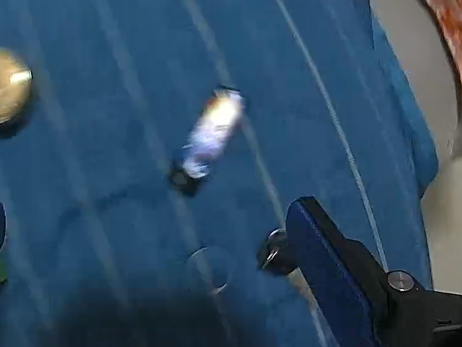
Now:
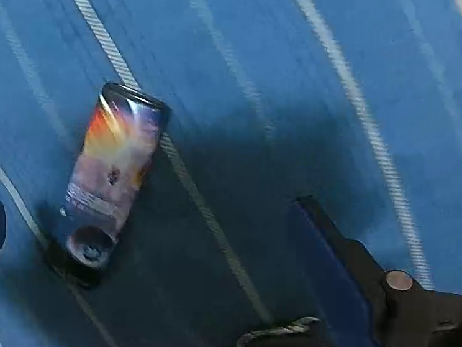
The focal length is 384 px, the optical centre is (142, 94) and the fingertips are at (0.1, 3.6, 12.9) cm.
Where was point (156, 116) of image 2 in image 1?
[243, 101]
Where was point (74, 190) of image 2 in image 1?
[194, 134]
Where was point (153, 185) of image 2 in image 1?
[235, 139]
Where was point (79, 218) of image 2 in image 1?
[197, 148]
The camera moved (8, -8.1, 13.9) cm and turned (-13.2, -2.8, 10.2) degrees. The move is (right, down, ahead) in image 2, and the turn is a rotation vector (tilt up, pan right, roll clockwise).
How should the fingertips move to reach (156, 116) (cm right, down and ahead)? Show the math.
In image 1: (243, 101)
Lens distortion: small
With the camera's turn undone = (243, 101) rotated by (13.2, 2.8, -10.2) degrees = (258, -10)
Parallax in y = -10 - 116 = -126 px
Pixels from centre = -10 - 94 = -104 px
Depth = (focal length · move down - pixels from centre · move ahead) / parallax = (384 · (-8.1) - (-104) · 13.9) / (-126) = (-3110.4 - (-1445.6)) / (-126) = -1664.8 / (-126) = 13.2 cm
Right of the camera = (x - centre x) · depth / focal length = (156 - 142) · 13.2 / 384 = 0.5 cm
Down from the camera = (y - centre y) · depth / focal length = (116 - 94) · 13.2 / 384 = 0.8 cm
Offset = (right, down, depth) - fingertips = (0.5, 0.8, 13.2) - (0.1, 3.6, 12.9) = (0.4, -2.8, 0.3) cm
Between the fingers? no
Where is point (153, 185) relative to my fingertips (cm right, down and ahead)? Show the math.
In image 1: (235, 139)
Lens distortion: small
With the camera's turn undone = (235, 139) rotated by (13.2, 2.8, -10.2) degrees = (254, 31)
Parallax in y = 31 - 185 = -154 px
Pixels from centre = 31 - 94 = -63 px
Depth = (focal length · move down - pixels from centre · move ahead) / parallax = (384 · (-8.1) - (-63) · 13.9) / (-154) = (-3110.4 - (-875.7)) / (-154) = -2234.7 / (-154) = 14.5 cm
Right of the camera = (x - centre x) · depth / focal length = (153 - 142) · 14.5 / 384 = 0.4 cm
Down from the camera = (y - centre y) · depth / focal length = (185 - 94) · 14.5 / 384 = 3.4 cm
Offset = (right, down, depth) - fingertips = (0.4, 3.4, 14.5) - (0.1, 3.6, 12.9) = (0.3, -0.2, 1.6) cm
Between the fingers? no
